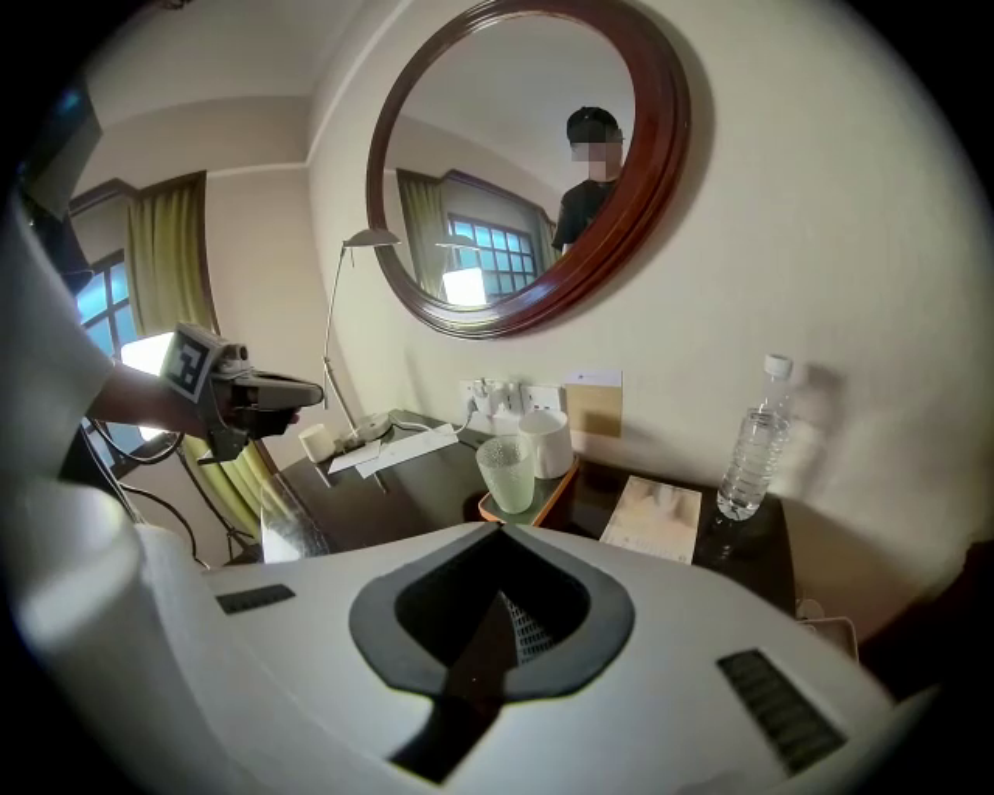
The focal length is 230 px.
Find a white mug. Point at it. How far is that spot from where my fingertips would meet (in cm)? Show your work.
Where the fingertips would meet: at (486, 511), depth ≈ 10.7 cm
White mug: at (545, 440), depth ≈ 33.8 cm
Forward = object depth - fingertip depth = 33.8 - 10.7 = 23.1 cm
Right of the fingertips ≈ 7.3 cm
Down from the fingertips ≈ 0.5 cm
Distance = √(forward² + right² + down²) = √(23.1² + 7.3² + 0.5²) = 24.2 cm
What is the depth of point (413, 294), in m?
0.551
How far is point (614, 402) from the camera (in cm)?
36.4
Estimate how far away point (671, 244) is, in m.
0.226
